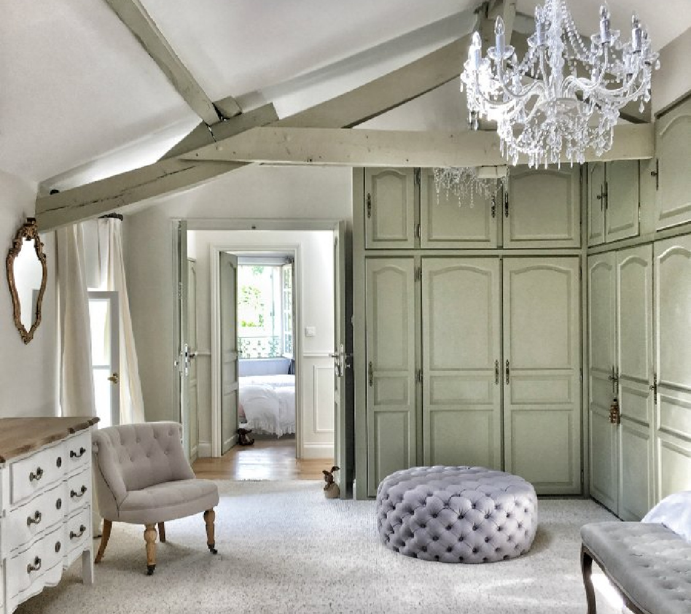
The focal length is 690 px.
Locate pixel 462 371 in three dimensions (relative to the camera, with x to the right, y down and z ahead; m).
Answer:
(0.84, 0.46, 5.00)

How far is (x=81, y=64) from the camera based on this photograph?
2889mm

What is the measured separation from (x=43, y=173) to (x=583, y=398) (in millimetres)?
3836

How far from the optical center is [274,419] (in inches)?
294

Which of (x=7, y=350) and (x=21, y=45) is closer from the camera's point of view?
(x=21, y=45)

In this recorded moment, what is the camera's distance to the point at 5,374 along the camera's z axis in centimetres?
340

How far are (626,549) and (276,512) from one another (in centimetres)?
262

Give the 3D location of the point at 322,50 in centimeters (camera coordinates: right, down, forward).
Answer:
(-13, -141, 381)

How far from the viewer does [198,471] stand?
599 centimetres

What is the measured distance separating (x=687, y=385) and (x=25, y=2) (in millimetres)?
3448

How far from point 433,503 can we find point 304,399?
2818mm

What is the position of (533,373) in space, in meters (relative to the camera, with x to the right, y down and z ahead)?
(1.36, 0.48, 5.00)

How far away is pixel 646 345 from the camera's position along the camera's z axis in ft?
13.3

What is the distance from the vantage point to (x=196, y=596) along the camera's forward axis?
3359mm

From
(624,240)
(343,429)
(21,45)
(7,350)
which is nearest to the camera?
(21,45)

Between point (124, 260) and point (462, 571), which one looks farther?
point (124, 260)

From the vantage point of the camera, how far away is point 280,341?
9.53 m

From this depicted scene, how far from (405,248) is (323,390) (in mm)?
2009

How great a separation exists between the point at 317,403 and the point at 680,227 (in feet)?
12.2

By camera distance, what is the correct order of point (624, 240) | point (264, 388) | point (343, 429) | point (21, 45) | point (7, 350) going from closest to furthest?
point (21, 45)
point (7, 350)
point (624, 240)
point (343, 429)
point (264, 388)

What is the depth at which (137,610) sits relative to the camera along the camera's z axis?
10.6 ft

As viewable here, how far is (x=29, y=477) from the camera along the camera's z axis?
8.94ft

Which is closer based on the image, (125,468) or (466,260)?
(125,468)
